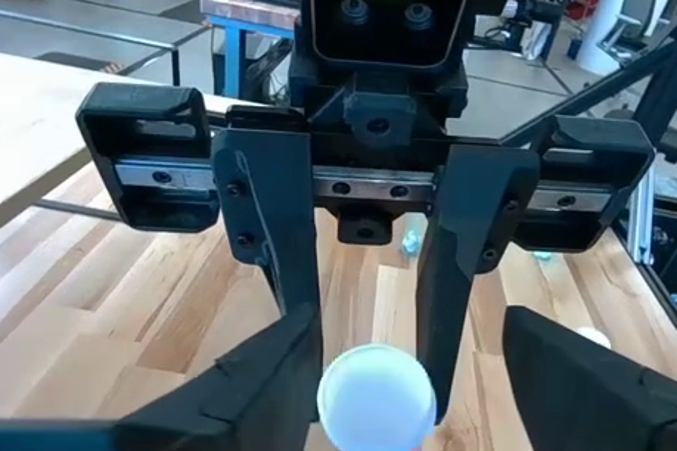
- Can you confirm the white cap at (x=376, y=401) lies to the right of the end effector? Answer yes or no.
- no
